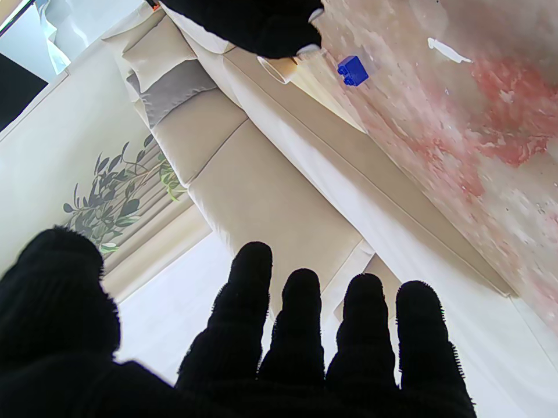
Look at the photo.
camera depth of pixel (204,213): 0.638 metres
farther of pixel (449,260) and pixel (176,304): pixel (176,304)
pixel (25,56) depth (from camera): 2.584 metres
